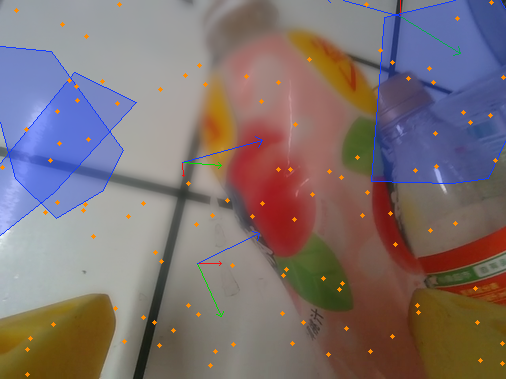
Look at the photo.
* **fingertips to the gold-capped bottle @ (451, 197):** 9 centimeters.
